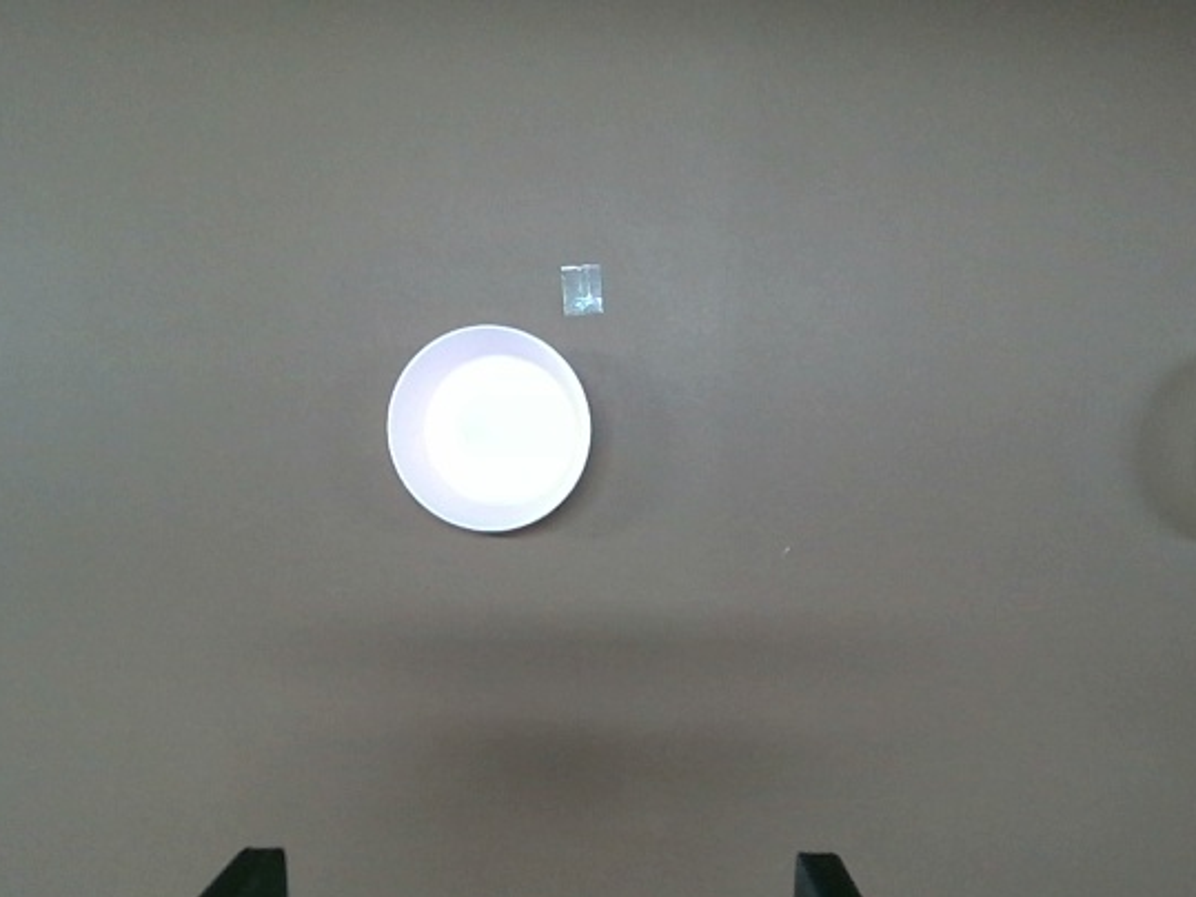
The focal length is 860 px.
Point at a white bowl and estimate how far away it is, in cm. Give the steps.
Position in the image: (491, 422)
Endpoints: (489, 325), (489, 531)
Span in pixels = 531 - 325 = 206 px
True span: about 12.6 cm
Distance from the camera = focal length * true span / span in pixels = 860 * 12.6 / 206 = 52.6 cm
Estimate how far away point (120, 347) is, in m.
0.55
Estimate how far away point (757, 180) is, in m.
0.52
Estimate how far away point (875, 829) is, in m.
0.57
